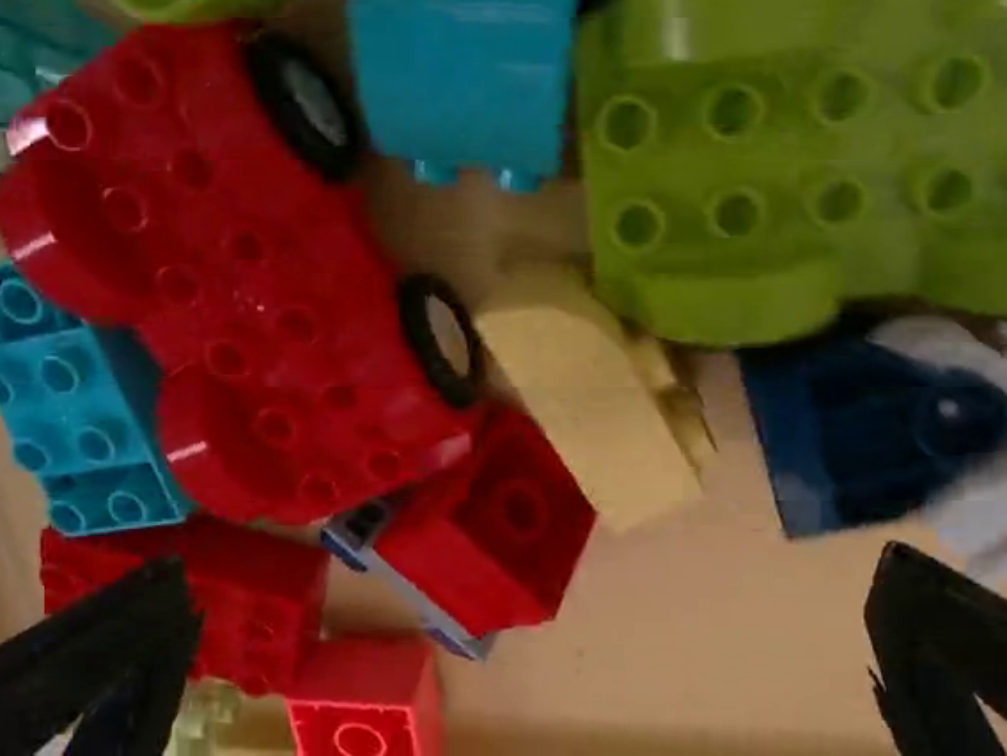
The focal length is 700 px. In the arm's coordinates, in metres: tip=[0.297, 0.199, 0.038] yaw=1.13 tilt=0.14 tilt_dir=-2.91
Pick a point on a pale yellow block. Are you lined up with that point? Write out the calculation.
Pale yellow block: pixel (587, 401)
Spot straight below the gripper: (545, 470)
Error right in the image ≈ 0.007 m
Error up in the image ≈ 0.014 m
Image right, in the arm's axes = (cos(yaw), sin(yaw)) = (cos(1.13), sin(1.13)) = (0.427, 0.904)
Image up, in the arm's axes = (-sin(yaw), cos(yaw)) = (-0.904, 0.427)
Move = error right × image right + error up × image up = 0.007 × (0.427, 0.904) + 0.014 × (-0.904, 0.427) = (-0.010, 0.012) m
Target = tip + move = (0.297, 0.199) + (-0.010, 0.012) = (0.287, 0.211) m
Distance to move = √((-0.010)² + 0.012²) = 0.016 m
Lined up (within 0.02 m)? 0.016 < 0.02, so yes
